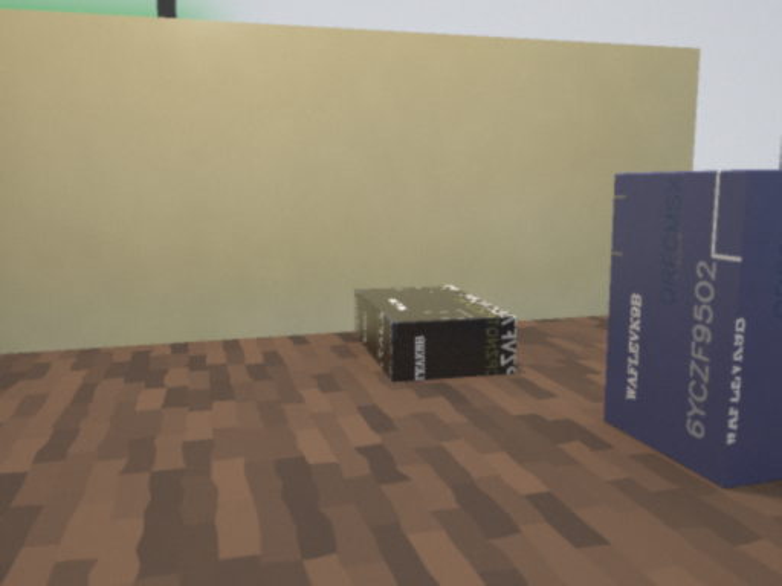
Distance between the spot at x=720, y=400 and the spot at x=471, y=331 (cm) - 19 centimeters
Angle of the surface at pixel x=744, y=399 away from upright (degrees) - 0 degrees
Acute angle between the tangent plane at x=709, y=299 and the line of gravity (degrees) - 0 degrees
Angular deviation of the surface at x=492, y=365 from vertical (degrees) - 0 degrees
